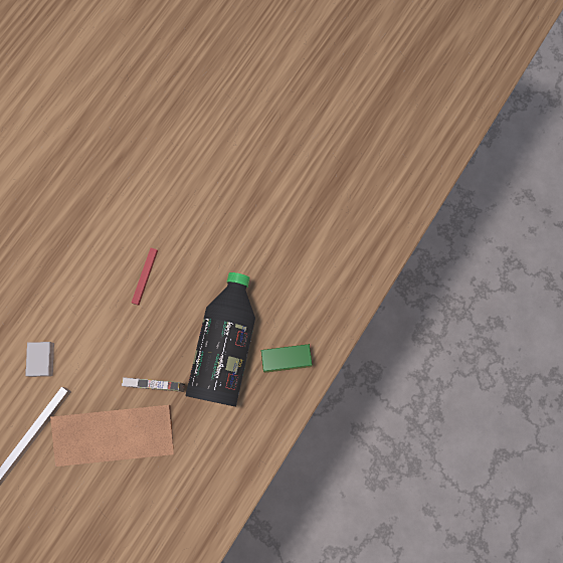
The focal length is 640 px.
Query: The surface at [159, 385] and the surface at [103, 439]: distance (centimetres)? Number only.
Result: 11
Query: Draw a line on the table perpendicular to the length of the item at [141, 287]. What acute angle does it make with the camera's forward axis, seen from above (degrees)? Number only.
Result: 73
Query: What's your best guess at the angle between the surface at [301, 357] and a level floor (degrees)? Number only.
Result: 0
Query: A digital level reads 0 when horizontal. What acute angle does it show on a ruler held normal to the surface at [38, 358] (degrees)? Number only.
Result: 90
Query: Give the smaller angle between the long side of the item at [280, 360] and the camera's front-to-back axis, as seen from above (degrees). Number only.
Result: 87
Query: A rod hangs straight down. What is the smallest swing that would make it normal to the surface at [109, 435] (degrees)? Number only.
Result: 12
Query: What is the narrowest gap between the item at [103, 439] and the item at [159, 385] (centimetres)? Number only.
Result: 2
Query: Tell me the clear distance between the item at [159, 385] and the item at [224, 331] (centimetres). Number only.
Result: 1
